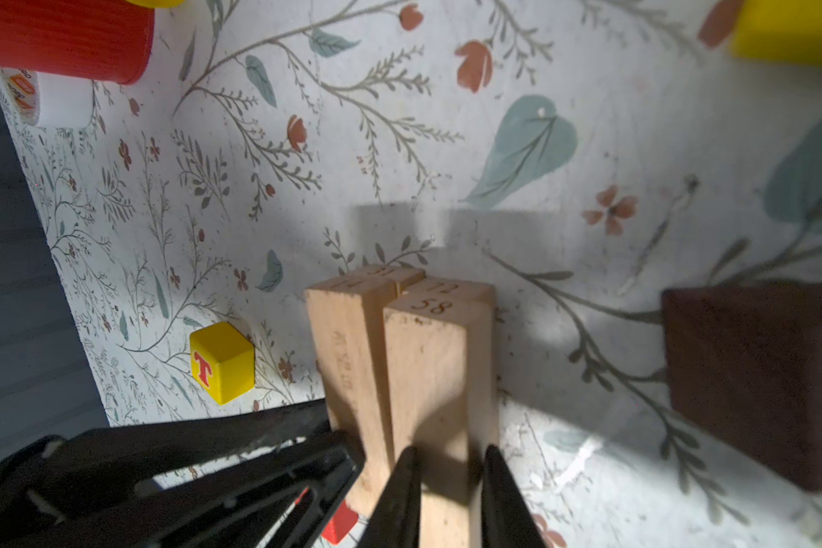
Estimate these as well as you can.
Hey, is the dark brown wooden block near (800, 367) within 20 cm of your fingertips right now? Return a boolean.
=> true
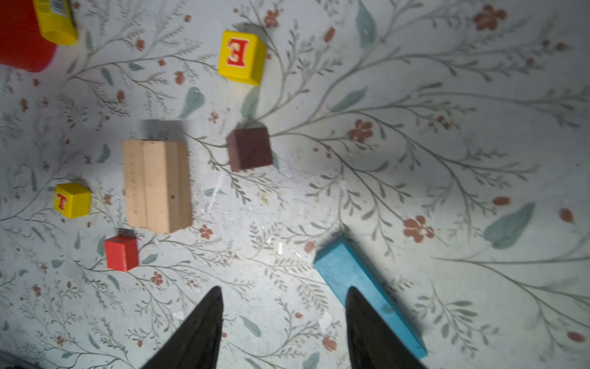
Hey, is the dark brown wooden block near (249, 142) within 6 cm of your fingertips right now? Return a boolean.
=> false
